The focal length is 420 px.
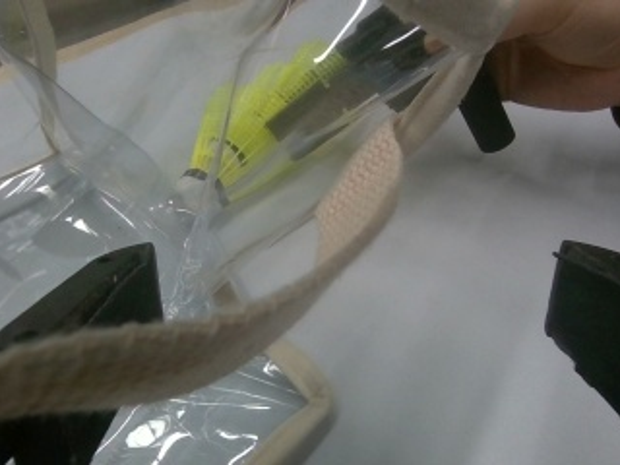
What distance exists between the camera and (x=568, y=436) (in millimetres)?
156

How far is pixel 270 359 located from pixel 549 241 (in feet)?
0.56

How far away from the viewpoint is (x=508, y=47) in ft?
0.77

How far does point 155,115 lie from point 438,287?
257mm

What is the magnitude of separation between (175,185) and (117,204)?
0.04 meters

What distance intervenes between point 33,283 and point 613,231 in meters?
0.32

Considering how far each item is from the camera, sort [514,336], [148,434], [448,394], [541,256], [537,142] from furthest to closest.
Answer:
[537,142] > [541,256] > [514,336] > [448,394] > [148,434]

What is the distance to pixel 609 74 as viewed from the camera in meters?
0.23

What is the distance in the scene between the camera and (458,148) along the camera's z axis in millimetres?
305

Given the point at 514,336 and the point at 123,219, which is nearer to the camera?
the point at 514,336

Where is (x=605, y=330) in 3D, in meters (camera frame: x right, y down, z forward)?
(0.052, 0.017, 0.073)

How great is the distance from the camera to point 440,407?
163 millimetres

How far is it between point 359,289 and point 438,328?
1.60 inches

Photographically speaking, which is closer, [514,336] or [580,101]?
[514,336]

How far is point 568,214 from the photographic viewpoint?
25.3 centimetres

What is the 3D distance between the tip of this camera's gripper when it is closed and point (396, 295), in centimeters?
10.0

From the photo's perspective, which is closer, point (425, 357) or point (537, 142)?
point (425, 357)

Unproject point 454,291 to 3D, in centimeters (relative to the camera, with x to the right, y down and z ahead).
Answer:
(7.1, 2.9, 20.7)

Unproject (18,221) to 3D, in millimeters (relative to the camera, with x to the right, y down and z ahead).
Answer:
(-166, -6, 236)

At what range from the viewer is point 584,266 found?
0.254 feet

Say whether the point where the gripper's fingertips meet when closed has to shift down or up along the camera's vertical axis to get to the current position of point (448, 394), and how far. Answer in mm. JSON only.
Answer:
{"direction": "down", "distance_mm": 58}

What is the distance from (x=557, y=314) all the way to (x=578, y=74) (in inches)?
8.00

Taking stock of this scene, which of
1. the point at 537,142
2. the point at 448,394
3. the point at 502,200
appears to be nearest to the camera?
the point at 448,394

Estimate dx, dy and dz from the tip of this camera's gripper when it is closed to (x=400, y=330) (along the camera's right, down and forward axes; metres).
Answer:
(0.030, 0.038, 0.077)

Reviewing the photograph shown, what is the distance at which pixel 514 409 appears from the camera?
163 millimetres

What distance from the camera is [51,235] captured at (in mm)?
229

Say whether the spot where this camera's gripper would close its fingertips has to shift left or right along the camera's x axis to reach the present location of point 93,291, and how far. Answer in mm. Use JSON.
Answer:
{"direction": "left", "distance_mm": 45}
